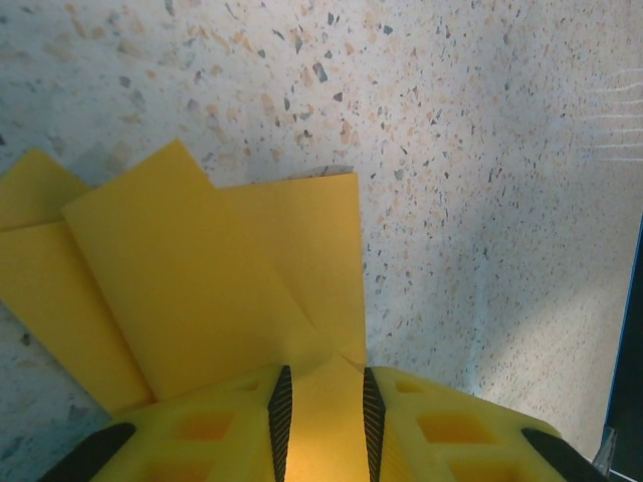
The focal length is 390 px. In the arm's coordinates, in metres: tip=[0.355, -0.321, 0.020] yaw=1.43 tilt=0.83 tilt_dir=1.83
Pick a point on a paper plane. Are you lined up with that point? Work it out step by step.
Paper plane: pixel (201, 292)
Going straight down, the gripper lands at: (304, 371)
Offset right in the picture ≈ -0.027 m
Offset up in the picture ≈ 0.026 m
Picture right, in the arm's axes = (cos(yaw), sin(yaw)) = (cos(1.43), sin(1.43)) = (0.140, 0.990)
Picture up, in the arm's axes = (-sin(yaw), cos(yaw)) = (-0.990, 0.140)
Move = offset right × picture right + offset up × picture up = -0.027 × (0.140, 0.990) + 0.026 × (-0.990, 0.140) = (-0.030, -0.023) m
New position = tip + move = (0.355, -0.321) + (-0.030, -0.023) = (0.325, -0.344) m
Length of the move = √((-0.030)² + (-0.023)²) = 0.038 m
Lined up (within 0.02 m)? 0.038 ≥ 0.02, so no
